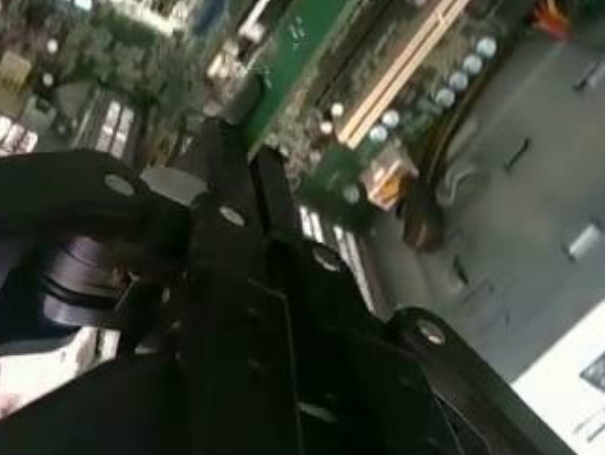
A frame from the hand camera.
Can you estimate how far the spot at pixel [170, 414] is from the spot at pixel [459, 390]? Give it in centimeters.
5.3 centimeters
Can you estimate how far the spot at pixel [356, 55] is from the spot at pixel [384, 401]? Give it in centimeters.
25.9 centimeters
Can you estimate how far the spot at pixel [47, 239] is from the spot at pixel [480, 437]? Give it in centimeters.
6.9 centimeters
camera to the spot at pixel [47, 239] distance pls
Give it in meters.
0.100 meters
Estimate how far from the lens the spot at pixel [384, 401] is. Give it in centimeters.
9.4 centimeters
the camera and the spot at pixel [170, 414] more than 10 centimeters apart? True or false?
false
